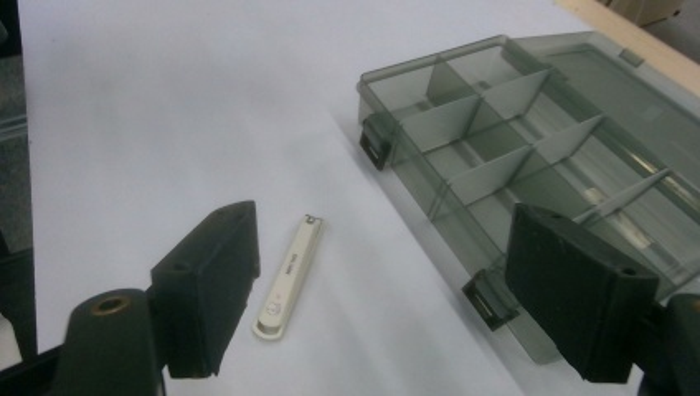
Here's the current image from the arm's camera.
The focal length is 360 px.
Query: Along whichever side is longest, how long is the clipper at 289,276? No need to be exact.
Result: 70 mm
Query: How much jaw opening does the clipper at 289,276 require? No need to be exact.
Result: 15 mm
